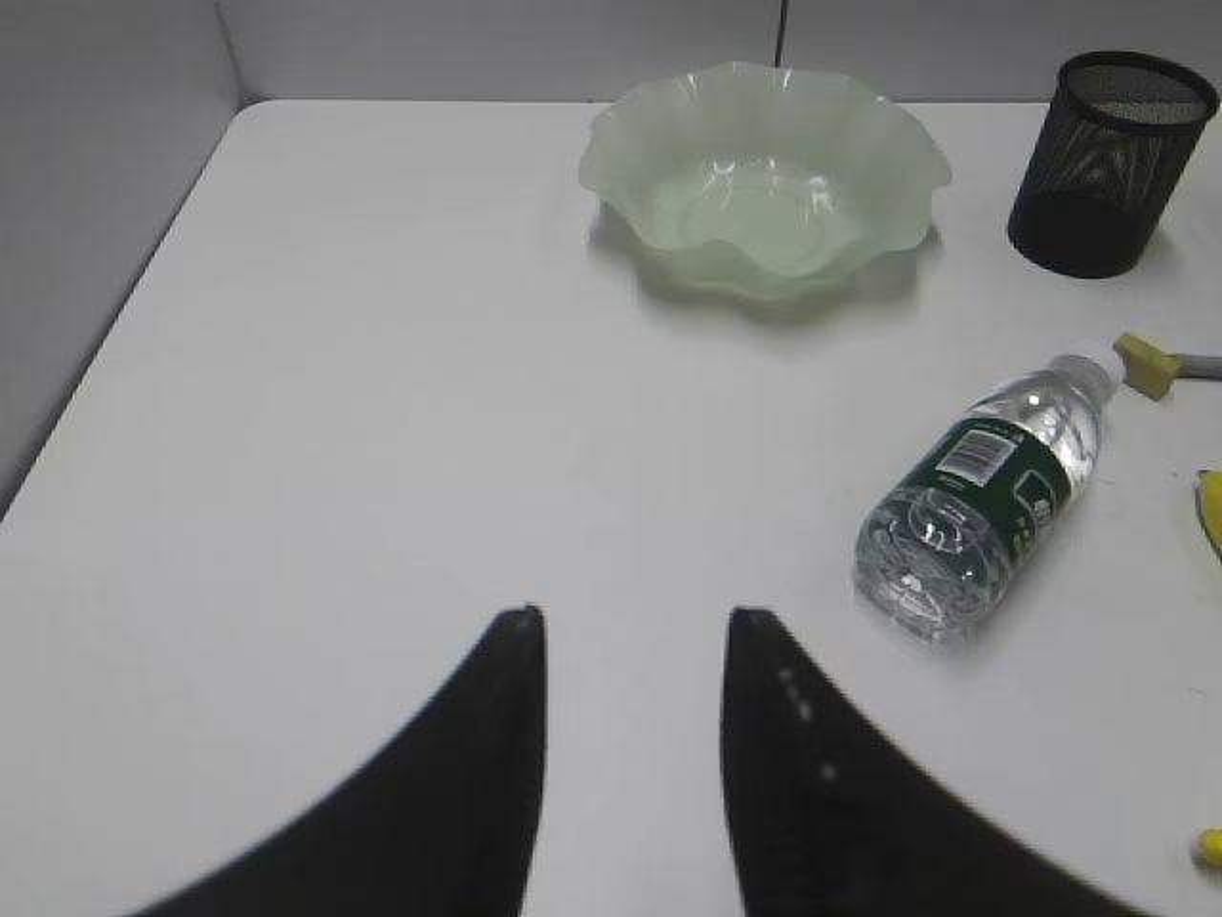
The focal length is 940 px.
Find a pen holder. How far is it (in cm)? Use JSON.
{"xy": [1112, 161], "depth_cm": 50.6}
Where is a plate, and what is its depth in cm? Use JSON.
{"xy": [631, 155], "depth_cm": 59.5}
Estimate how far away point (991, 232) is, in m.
0.588
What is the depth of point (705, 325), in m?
0.533
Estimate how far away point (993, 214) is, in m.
0.601
